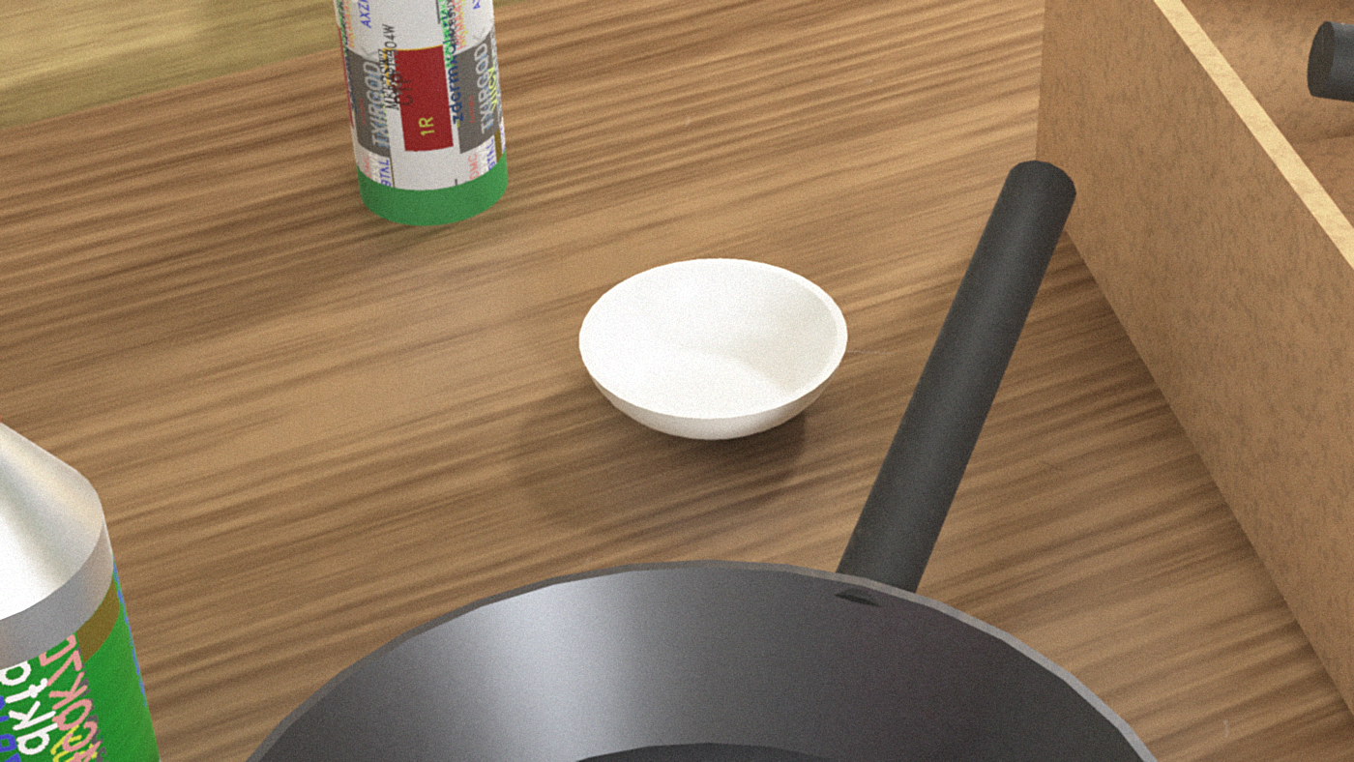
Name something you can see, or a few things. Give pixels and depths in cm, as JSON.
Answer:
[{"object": "bowl", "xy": [713, 346], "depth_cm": 79.9}]

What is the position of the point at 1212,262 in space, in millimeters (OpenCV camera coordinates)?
(155, -34, 718)

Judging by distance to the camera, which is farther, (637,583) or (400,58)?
(400,58)

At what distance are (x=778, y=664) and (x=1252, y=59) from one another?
0.33 m

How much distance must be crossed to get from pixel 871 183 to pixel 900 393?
12.2 cm

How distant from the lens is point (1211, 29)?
848 millimetres

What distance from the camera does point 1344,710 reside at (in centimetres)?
66.7

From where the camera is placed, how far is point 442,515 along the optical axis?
74.4 centimetres

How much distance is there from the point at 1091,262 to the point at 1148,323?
5.3cm

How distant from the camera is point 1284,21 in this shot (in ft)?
2.80

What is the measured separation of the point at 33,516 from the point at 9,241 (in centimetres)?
32.5

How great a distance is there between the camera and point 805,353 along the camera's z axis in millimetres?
787

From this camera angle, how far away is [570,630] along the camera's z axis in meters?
0.65

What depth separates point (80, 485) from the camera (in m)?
0.59

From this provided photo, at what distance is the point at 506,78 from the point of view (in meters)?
0.95

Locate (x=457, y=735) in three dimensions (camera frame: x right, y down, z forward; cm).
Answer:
(-5.7, 9.2, 64.3)

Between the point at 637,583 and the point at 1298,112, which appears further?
the point at 1298,112

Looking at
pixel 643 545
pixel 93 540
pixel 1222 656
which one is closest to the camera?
pixel 93 540
